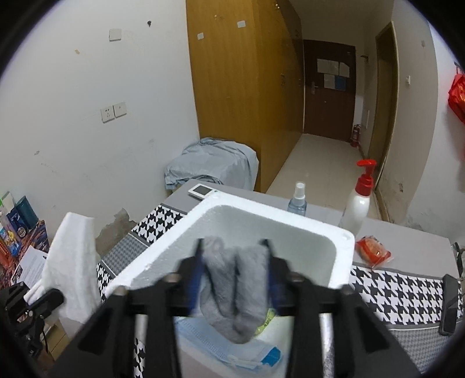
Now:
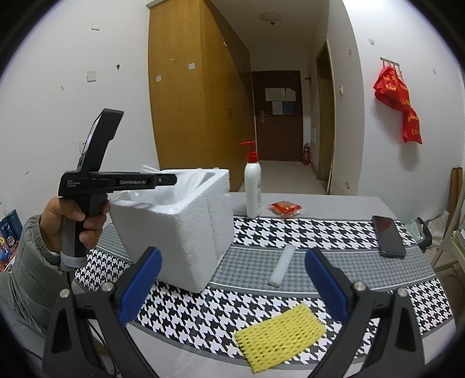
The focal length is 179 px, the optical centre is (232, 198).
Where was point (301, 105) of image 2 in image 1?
[354, 83]
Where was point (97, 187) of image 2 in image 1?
moved
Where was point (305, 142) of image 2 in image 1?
[356, 123]
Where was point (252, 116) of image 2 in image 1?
[303, 86]
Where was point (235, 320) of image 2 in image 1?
out of view
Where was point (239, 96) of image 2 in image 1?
[291, 63]
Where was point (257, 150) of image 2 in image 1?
[306, 123]
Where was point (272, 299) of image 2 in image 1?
out of view
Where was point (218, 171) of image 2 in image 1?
[338, 236]
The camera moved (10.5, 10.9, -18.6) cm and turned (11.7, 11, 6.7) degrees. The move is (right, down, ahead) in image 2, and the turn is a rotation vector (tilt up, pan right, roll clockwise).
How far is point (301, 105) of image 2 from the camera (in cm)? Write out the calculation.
In image 1: (354, 83)
Lens distortion: too large to triangulate
Depth by eye ≈ 316.6 cm
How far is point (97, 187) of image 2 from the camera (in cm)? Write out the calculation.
In image 1: it moved, so can't triangulate
Depth by eye ≈ 15.0 cm
